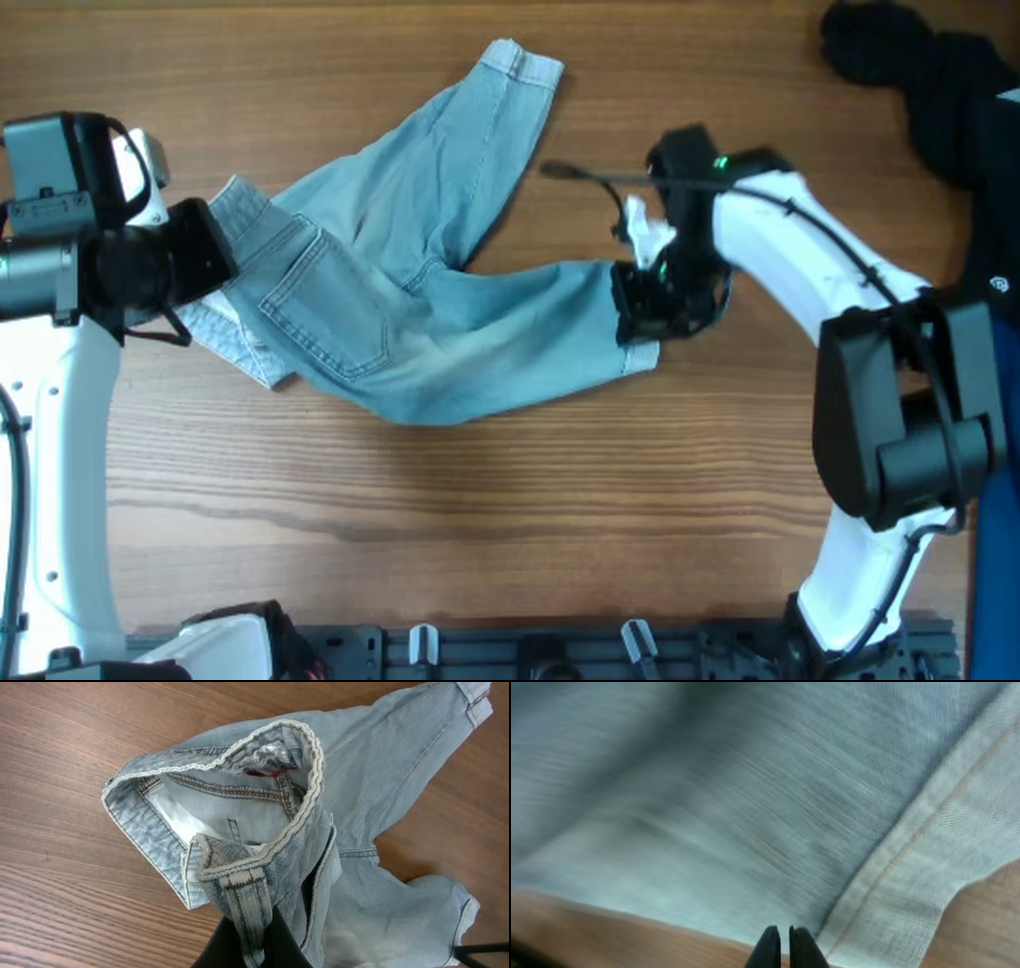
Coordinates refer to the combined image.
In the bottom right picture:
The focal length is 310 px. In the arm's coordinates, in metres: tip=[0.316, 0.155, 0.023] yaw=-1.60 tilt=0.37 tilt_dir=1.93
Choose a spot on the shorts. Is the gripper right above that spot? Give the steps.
Shorts: at (729, 783)
Going straight down, the gripper lands at: (821, 869)
Gap right in the picture ~ -0.041 m
Gap up in the picture ~ 0.031 m
Picture right, in the arm's axes = (cos(yaw), sin(yaw)) = (cos(-1.60), sin(-1.60)) = (-0.029, -1.000)
Picture up, in the arm's axes = (-sin(yaw), cos(yaw)) = (1.000, -0.029)
Move = gap right * picture right + gap up * picture up = -0.041 * (-0.029, -1.000) + 0.031 * (1.000, -0.029) = (0.032, 0.040) m
Target = tip + move = (0.316, 0.155) + (0.032, 0.040) = (0.348, 0.195) m
Distance to move = sqrt(0.032**2 + 0.040**2) = 0.051 m
Lined up (within 0.02 m)? 0.051 >= 0.02, so no
